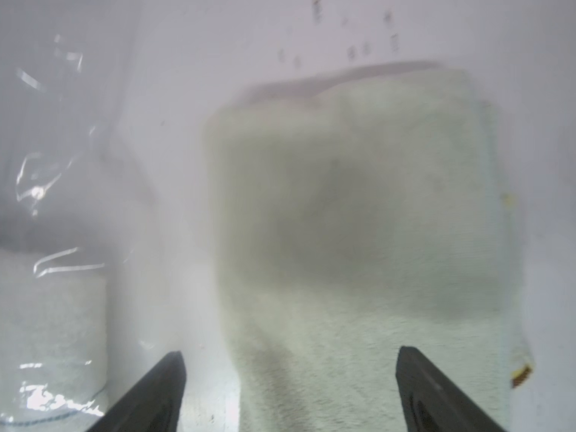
Q: Lateral offset, tool tip to the small tag @ (521, 372)?
(1) left 15.3 cm
(2) right 15.3 cm
A: 2
Q: Looking through the wrist camera, do I go up or down to face the small tag @ (521, 372) head-on?
(1) up
(2) down
A: 2
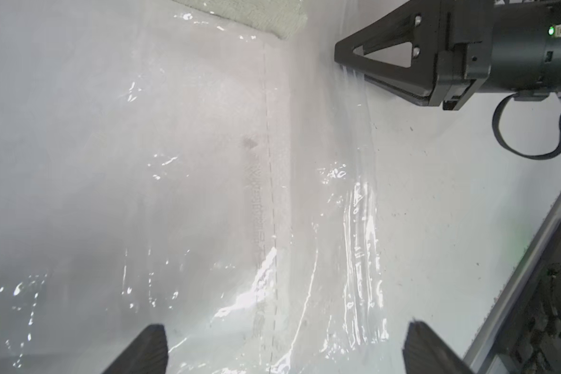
Q: Lateral offset, tool tip to the white folded towel @ (84, 151)?
(1) left 8.6 cm
(2) right 8.6 cm
A: 1
Q: Looking through the wrist camera, do I go up or down to face the white folded towel @ (84, 151) head-on?
(1) down
(2) up
A: 2
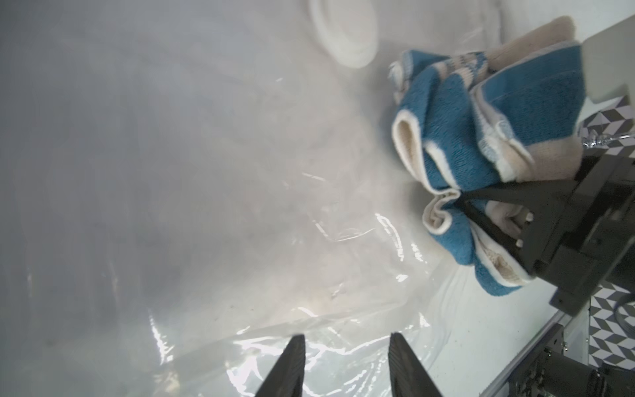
Q: Lateral offset, tool tip to the folded towel @ (457, 120)?
(1) right 8.7 cm
(2) left 8.7 cm
A: 1
Q: Looking through the wrist camera, do I go up or down to face the folded towel @ (457, 120) head-on?
(1) down
(2) up
A: 2
